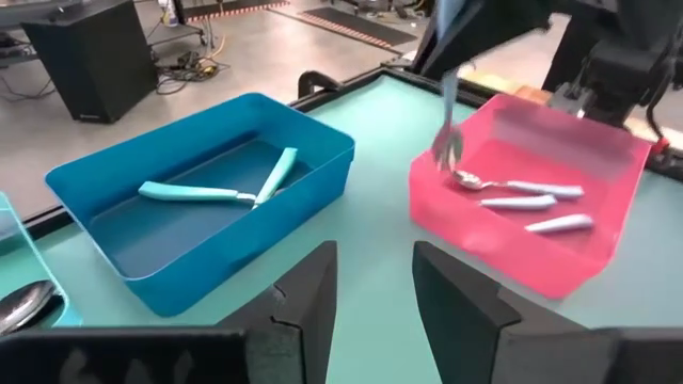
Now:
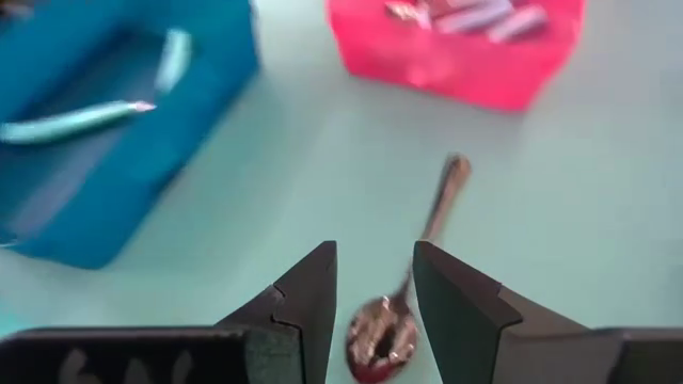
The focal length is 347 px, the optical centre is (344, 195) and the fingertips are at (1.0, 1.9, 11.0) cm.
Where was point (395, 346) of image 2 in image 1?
out of view
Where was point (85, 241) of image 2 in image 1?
[172, 292]
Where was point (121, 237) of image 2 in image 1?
[195, 296]
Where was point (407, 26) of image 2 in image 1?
[458, 198]
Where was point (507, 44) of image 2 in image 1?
[546, 237]
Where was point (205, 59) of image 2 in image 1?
[307, 178]
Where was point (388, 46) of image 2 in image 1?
[445, 209]
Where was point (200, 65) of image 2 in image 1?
[302, 182]
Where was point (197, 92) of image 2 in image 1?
[293, 202]
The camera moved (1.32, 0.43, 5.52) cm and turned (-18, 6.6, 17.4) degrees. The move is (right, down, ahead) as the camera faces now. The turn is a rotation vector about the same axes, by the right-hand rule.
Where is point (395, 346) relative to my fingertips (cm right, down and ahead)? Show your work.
Same point in image 1: out of view, so can't triangulate
Depth by eye ≈ 18.6 cm
Right of the camera = (x - centre x) × depth / focal length = (395 - 344) × 18.6 / 347 = 2.7 cm
Down from the camera = (y - centre y) × depth / focal length = (346 - 195) × 18.6 / 347 = 8.1 cm
Offset = (right, down, depth) - fingertips = (2.7, 8.1, 18.6) - (1.0, 1.9, 11.0) = (1.7, 6.2, 7.6) cm
Between the fingers? no
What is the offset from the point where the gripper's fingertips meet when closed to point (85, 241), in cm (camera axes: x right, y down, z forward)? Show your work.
Same point in image 1: (172, 292)
Lens distortion: small
Corrected for the turn = (172, 292) rotated by (18, -6.6, -17.4) degrees = (153, 237)
Parallax in x = 153 - 85 = 68 px
Pixels from centre = 153 - 344 = -191 px
Depth = (focal length × move right - pixels from centre × move ahead) / parallax = (347 × 1.32 - (-191) × 5.52) / 68 = (458.04 - (-1054.32)) / 68 = 1512.36 / 68 = 22.2 cm
Right of the camera ≈ -16.8 cm
Down from the camera ≈ 3.0 cm
Offset = (right, down, depth) - fingertips = (-16.8, 3.0, 22.2) - (1.0, 1.9, 11.0) = (-17.8, 1.1, 11.2) cm
Between the fingers? no
